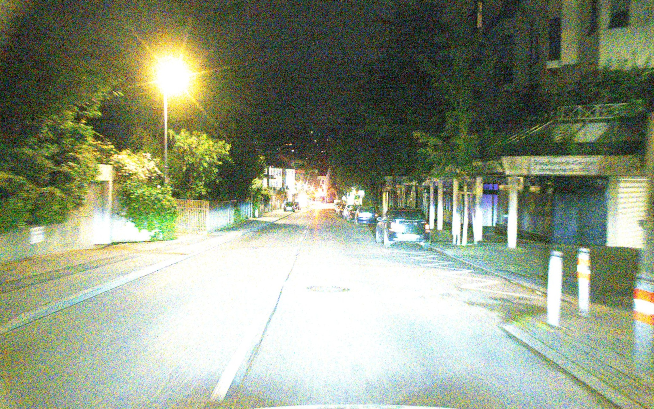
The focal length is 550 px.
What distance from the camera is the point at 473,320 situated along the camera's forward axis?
7.39 metres

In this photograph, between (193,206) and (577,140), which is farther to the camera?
(193,206)

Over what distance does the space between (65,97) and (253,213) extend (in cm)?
3456

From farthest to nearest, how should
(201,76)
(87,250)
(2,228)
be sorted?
(201,76) → (87,250) → (2,228)

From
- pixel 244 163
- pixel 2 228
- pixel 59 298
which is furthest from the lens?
pixel 244 163

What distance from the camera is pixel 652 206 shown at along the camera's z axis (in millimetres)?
10542

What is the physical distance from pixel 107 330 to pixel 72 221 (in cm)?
1025

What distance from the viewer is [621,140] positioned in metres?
17.0

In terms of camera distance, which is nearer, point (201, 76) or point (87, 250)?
point (87, 250)

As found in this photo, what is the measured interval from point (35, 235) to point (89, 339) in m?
8.93

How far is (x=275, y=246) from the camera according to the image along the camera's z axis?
19.7 meters

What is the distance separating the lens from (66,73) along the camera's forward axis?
544 inches

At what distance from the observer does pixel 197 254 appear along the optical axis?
1697cm

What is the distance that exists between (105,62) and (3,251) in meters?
6.46

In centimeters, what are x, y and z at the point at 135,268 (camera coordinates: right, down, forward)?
(-438, 142, 1222)

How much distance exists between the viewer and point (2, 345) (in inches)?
240

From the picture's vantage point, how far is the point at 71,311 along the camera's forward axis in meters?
7.97

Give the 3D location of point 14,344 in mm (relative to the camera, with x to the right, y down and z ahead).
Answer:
(-3559, 1522, 6150)

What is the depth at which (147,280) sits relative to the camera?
11345 mm

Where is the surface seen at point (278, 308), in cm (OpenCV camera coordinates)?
(-78, 147, 791)

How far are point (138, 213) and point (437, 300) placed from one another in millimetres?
15226

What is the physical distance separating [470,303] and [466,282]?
2.56 meters

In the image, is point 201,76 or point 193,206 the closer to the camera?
point 193,206
